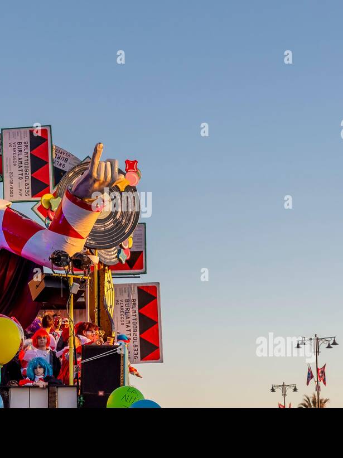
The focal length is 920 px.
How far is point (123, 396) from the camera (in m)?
9.664
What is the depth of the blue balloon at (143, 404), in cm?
879.7
